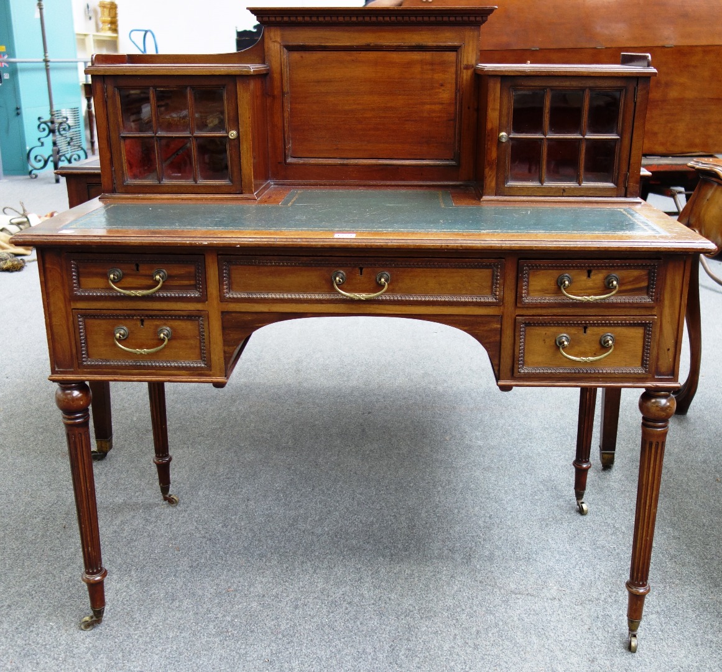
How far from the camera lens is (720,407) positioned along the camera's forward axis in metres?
3.12

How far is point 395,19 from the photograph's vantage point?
2102 millimetres

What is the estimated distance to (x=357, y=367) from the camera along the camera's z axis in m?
3.55

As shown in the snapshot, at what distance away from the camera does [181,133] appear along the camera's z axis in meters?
2.04

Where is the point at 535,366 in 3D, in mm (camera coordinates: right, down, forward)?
(392, 68, 1722)

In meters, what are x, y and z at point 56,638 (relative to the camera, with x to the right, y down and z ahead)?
(-0.75, 0.74, 1.88)

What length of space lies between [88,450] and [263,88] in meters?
1.09

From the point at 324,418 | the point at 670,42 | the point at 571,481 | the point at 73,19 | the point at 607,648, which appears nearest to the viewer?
the point at 607,648

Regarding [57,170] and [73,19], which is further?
[73,19]

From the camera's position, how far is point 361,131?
7.28 feet

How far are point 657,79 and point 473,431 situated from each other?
219 cm

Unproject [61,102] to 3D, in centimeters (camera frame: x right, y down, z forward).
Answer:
(-359, -280, 916)

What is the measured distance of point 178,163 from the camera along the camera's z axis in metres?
2.07

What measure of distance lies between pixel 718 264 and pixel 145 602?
4.44m

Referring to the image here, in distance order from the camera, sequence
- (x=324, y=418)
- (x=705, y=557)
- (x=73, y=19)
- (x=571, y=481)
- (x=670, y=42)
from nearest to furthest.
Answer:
(x=705, y=557) → (x=571, y=481) → (x=324, y=418) → (x=670, y=42) → (x=73, y=19)

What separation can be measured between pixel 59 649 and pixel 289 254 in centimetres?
111

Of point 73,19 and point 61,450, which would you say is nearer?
point 61,450

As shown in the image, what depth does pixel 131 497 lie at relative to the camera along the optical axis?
2.51 m

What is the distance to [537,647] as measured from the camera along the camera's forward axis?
1844 mm

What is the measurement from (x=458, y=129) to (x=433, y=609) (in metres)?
1.32

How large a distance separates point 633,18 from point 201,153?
2820 millimetres

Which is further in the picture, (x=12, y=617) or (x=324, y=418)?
(x=324, y=418)

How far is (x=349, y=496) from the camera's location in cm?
251
